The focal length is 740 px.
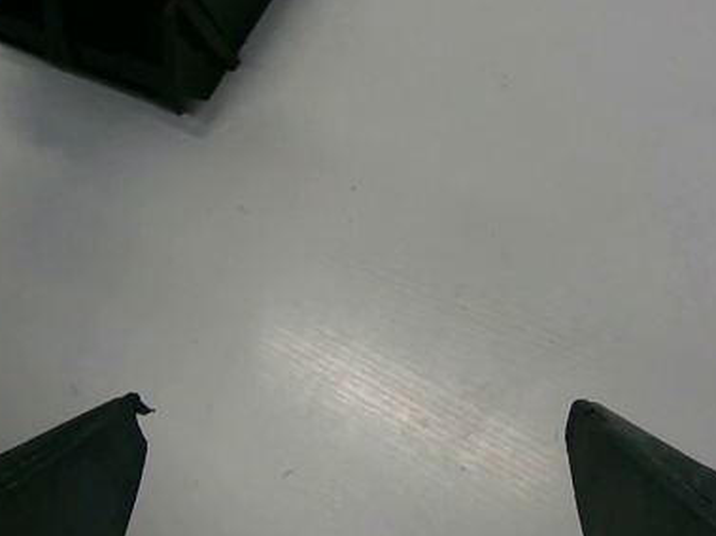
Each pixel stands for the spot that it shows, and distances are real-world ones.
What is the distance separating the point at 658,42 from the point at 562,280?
16.0 cm

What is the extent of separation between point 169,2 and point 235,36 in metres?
0.07

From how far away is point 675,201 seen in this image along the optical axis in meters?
0.40

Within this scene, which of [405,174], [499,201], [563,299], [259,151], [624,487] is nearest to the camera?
[624,487]

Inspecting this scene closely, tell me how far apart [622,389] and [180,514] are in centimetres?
25.6

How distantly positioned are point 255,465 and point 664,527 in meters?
0.35

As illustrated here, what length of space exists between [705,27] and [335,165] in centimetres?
23.5

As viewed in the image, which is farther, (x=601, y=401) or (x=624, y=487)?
(x=601, y=401)

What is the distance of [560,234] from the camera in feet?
1.36

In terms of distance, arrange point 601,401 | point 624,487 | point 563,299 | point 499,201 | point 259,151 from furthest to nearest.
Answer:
point 259,151, point 499,201, point 563,299, point 601,401, point 624,487

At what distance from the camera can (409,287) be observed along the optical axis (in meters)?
0.43

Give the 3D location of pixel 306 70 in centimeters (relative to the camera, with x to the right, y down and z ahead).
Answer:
(-3.5, -13.4, 52.0)

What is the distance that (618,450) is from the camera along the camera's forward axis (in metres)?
0.11

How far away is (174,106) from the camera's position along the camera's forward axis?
0.51 meters

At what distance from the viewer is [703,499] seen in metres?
0.09

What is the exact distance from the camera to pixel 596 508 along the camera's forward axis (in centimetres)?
12.6

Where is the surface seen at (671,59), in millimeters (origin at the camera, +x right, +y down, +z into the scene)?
(183, -121, 434)

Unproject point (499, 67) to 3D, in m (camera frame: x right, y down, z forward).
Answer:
(0.089, -0.125, 0.470)

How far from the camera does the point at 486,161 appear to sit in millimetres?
447

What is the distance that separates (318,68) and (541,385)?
0.27m

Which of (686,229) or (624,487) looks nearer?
(624,487)

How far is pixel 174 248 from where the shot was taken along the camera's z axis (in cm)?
49.7

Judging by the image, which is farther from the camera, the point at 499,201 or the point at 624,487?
the point at 499,201
